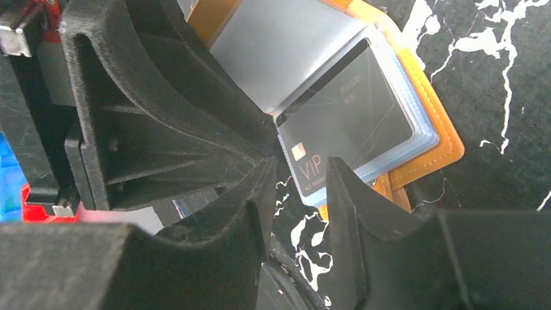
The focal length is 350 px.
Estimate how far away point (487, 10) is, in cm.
14.6
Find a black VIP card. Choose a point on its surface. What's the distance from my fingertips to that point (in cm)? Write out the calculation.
Where the fingertips would meet: at (300, 163), depth: about 14.9 cm
Black VIP card: at (343, 122), depth: about 18.6 cm
Forward = object depth - fingertip depth = 18.6 - 14.9 = 3.7 cm
Right of the fingertips: about 2.2 cm
Down from the fingertips: about -1.7 cm
Distance = sqrt(forward^2 + right^2 + down^2) = sqrt(3.7^2 + 2.2^2 + (-1.7)^2) = 4.6 cm
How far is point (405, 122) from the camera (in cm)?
16.2
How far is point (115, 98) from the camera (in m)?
0.12
